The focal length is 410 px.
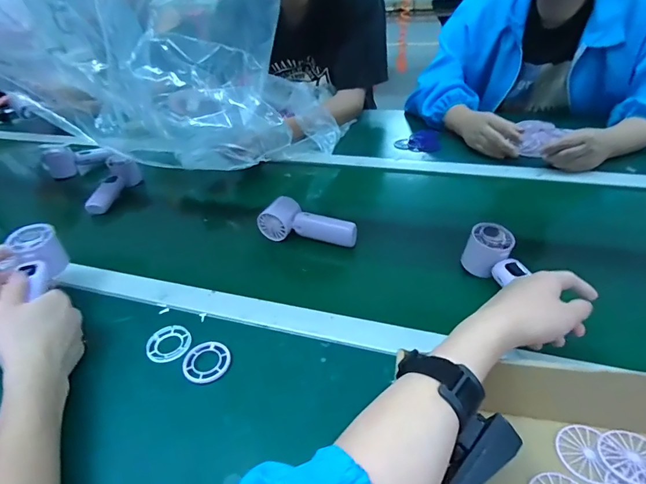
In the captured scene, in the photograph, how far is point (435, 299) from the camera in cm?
62.5

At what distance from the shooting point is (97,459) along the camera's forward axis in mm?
374

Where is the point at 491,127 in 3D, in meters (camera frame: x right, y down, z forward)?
(0.332, -0.226, 0.809)

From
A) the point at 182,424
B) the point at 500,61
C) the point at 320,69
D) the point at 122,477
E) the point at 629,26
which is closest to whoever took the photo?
the point at 122,477

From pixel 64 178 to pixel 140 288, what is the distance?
0.532 meters

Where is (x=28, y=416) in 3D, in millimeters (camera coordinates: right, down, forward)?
(-268, 159, 373)

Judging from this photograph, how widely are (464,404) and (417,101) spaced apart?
2.874ft

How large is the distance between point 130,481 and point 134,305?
252 mm

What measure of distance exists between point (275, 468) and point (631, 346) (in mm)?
469

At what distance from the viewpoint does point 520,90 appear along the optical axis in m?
0.991

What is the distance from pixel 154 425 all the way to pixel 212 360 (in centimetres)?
8.9

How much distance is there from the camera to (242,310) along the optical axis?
0.536 metres

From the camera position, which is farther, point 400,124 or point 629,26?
point 400,124

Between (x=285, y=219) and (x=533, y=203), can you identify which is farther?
(x=533, y=203)

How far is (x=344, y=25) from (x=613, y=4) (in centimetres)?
55.7

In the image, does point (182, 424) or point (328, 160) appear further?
point (328, 160)

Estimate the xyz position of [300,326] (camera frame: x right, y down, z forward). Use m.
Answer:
(-0.027, 0.104, 0.500)

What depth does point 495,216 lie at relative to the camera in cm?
101.3

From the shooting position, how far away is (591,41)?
0.861 m

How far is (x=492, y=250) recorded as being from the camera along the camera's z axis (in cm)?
52.9

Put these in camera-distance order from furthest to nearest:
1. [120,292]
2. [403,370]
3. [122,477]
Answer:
[120,292], [122,477], [403,370]

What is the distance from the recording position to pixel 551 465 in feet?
1.157

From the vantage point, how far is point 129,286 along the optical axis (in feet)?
1.955
